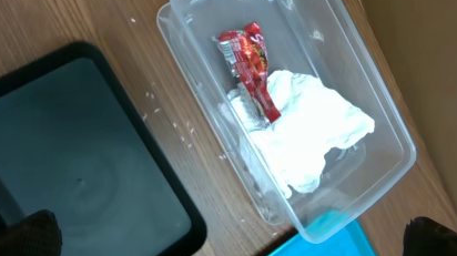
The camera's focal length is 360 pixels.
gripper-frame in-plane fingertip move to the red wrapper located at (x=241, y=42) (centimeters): 1 to the right, 6 down
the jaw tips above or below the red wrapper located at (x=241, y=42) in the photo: below
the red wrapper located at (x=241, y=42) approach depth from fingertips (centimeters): 38
